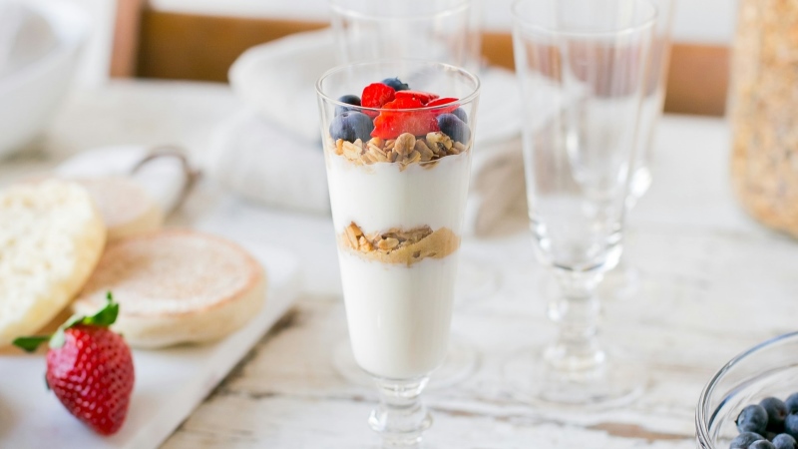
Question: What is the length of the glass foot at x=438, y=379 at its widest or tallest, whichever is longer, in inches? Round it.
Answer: 3

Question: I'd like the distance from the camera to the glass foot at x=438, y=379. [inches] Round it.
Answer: 25

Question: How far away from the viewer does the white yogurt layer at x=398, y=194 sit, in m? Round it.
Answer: 0.53

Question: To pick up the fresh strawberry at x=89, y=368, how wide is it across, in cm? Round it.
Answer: 4

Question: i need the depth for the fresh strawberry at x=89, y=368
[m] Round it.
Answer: 0.58

